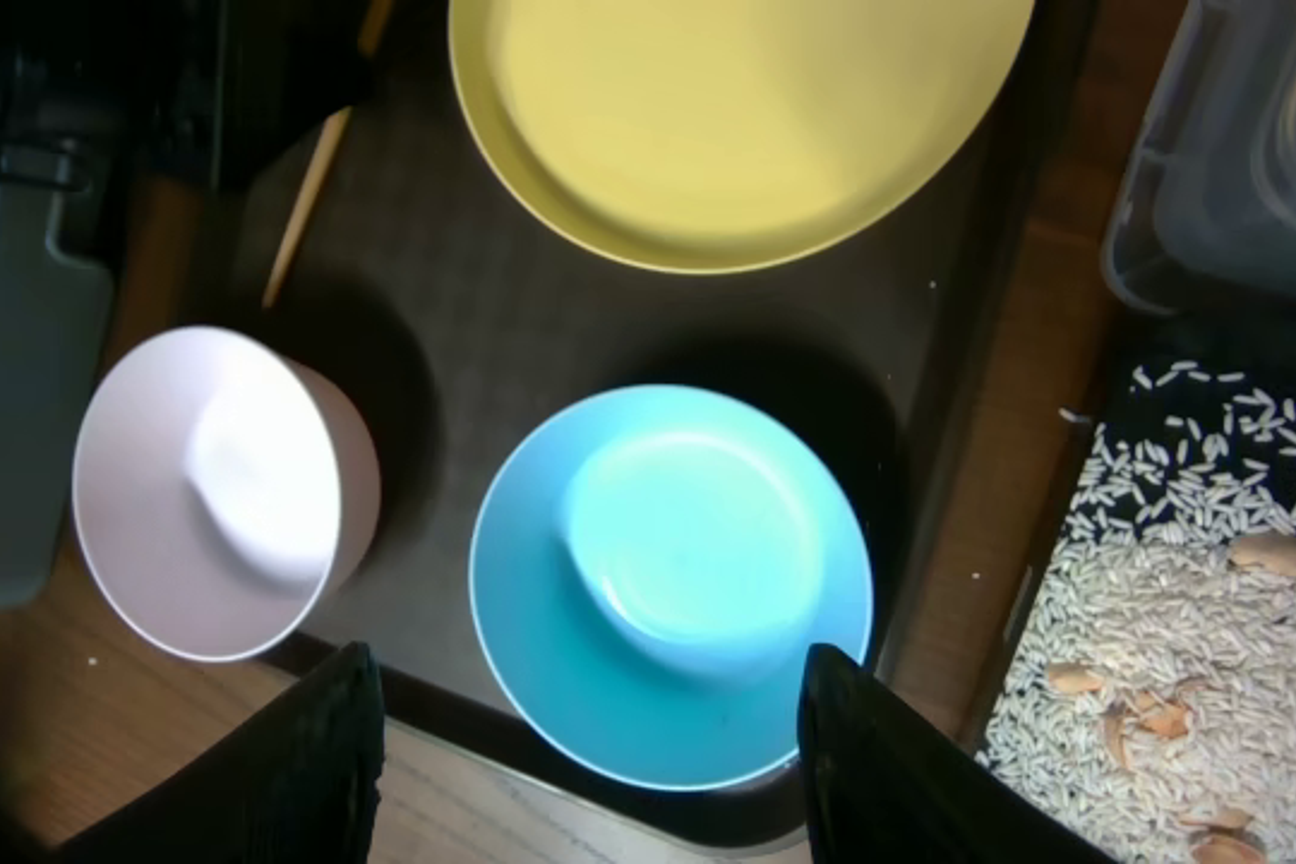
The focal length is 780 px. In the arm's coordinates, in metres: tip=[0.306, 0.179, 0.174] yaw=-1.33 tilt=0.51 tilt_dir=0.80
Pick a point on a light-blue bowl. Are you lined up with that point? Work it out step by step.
Light-blue bowl: at (670, 565)
Going straight down, the gripper lands at: (730, 535)
Offset right in the image ≈ -0.020 m
Offset up in the image ≈ -0.011 m
Image right, in the arm's axes = (cos(yaw), sin(yaw)) = (cos(-1.33), sin(-1.33)) = (0.238, -0.971)
Image up, in the arm's axes = (-sin(yaw), cos(yaw)) = (0.971, 0.238)
Move = offset right * image right + offset up * image up = -0.020 * (0.238, -0.971) + (-0.011) * (0.971, 0.238) = (-0.015, 0.017) m
Target = tip + move = (0.306, 0.179) + (-0.015, 0.017) = (0.291, 0.196) m
Distance to move = sqrt((-0.015)^2 + 0.017^2) = 0.023 m
Lined up (within 0.02 m)? 0.023 >= 0.02, so no
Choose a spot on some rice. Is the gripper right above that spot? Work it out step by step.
Rice: at (1150, 613)
Going straight down, the gripper lands at: (730, 535)
Offset right in the image ≈ 0.123 m
Offset up in the image ≈ -0.019 m
Image right, in the arm's axes = (cos(yaw), sin(yaw)) = (cos(-1.33), sin(-1.33)) = (0.238, -0.971)
Image up, in the arm's axes = (-sin(yaw), cos(yaw)) = (0.971, 0.238)
Move = offset right * image right + offset up * image up = 0.123 * (0.238, -0.971) + (-0.019) * (0.971, 0.238) = (0.011, -0.124) m
Target = tip + move = (0.306, 0.179) + (0.011, -0.124) = (0.317, 0.055) m
Distance to move = sqrt(0.011^2 + (-0.124)^2) = 0.124 m
Lined up (within 0.02 m)? 0.124 >= 0.02, so no
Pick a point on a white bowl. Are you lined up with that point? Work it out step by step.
White bowl: at (229, 469)
Going straight down, the gripper lands at: (730, 535)
Offset right in the image ≈ -0.207 m
Offset up in the image ≈ 0.017 m
Image right, in the arm's axes = (cos(yaw), sin(yaw)) = (cos(-1.33), sin(-1.33)) = (0.238, -0.971)
Image up, in the arm's axes = (-sin(yaw), cos(yaw)) = (0.971, 0.238)
Move = offset right * image right + offset up * image up = -0.207 * (0.238, -0.971) + 0.017 * (0.971, 0.238) = (-0.033, 0.205) m
Target = tip + move = (0.306, 0.179) + (-0.033, 0.205) = (0.273, 0.384) m
Distance to move = sqrt((-0.033)^2 + 0.205^2) = 0.208 m
Lined up (within 0.02 m)? 0.208 >= 0.02, so no
